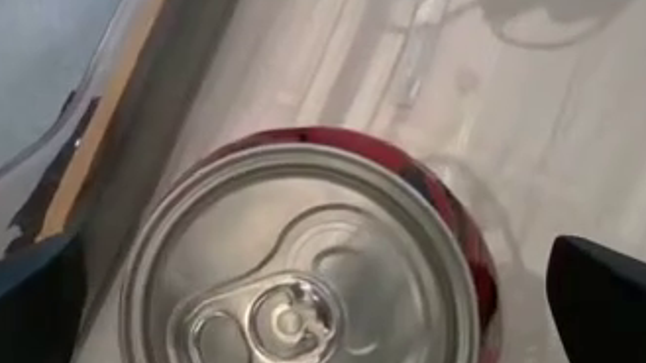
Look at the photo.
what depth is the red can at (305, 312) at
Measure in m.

0.094 meters

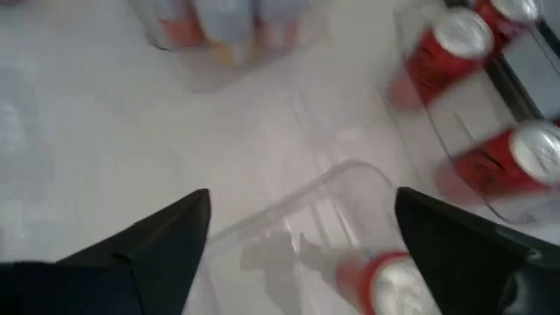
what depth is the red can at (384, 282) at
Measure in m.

0.209 meters

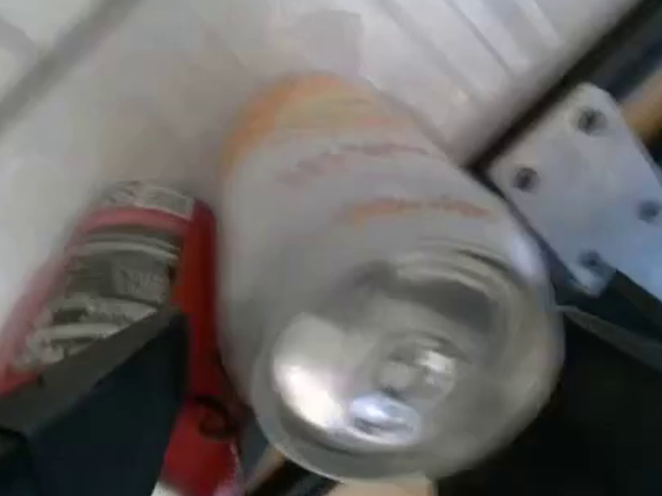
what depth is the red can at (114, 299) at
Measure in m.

0.125 meters

